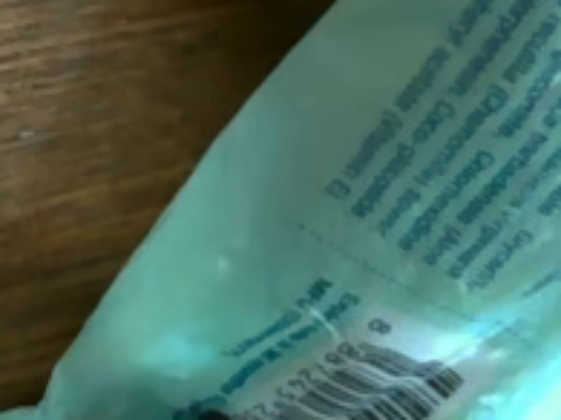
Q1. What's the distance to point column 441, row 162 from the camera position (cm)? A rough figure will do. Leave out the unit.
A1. 8

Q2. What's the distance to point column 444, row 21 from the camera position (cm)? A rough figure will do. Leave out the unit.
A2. 8

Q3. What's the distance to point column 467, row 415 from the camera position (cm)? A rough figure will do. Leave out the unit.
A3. 9

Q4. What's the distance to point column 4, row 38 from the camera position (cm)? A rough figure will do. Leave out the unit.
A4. 7

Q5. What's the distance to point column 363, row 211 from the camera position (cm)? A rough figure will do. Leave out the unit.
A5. 8

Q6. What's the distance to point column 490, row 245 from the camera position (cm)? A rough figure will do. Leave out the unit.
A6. 8

